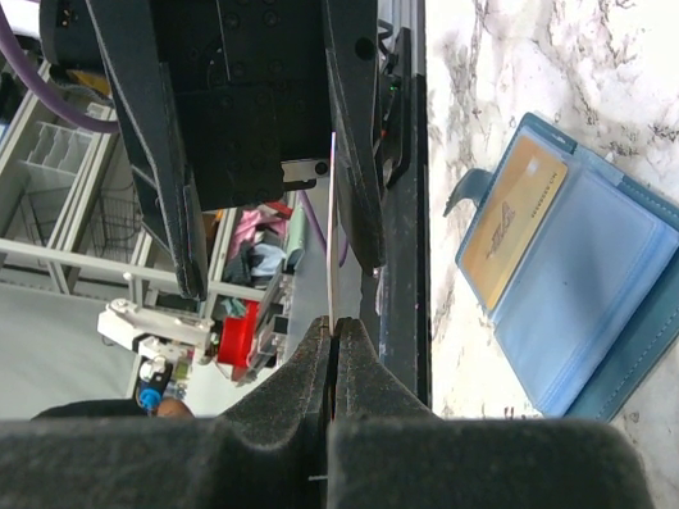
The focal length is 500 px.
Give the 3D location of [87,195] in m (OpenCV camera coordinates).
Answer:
(-1.080, -0.253, 2.202)

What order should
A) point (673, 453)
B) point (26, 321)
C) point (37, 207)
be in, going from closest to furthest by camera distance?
point (673, 453) → point (37, 207) → point (26, 321)

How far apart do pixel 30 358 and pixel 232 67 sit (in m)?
2.735

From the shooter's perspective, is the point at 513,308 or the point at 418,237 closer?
the point at 513,308

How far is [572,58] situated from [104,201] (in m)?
2.446

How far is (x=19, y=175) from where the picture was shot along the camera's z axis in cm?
225.5

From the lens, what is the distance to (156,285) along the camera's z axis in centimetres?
225.3

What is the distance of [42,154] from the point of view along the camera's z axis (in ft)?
7.493

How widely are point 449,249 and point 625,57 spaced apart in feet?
0.549

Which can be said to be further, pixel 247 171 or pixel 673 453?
pixel 247 171

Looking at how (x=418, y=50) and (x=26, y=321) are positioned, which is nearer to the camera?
(x=418, y=50)

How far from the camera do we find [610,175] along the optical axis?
0.682 feet

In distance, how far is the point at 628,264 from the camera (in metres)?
0.179

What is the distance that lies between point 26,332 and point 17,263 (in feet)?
1.232

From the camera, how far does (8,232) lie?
2.240 meters

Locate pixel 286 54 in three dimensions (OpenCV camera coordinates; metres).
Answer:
(-0.021, -0.079, 0.201)

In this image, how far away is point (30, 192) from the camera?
2.316 metres

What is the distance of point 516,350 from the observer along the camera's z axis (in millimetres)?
236

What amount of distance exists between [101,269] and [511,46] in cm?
208.8

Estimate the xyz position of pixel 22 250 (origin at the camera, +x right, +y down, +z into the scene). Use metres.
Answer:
(-1.239, -0.014, 2.006)

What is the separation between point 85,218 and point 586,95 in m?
2.344

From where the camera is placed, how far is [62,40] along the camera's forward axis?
23.0 cm

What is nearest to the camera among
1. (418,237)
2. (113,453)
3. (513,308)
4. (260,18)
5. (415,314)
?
(113,453)
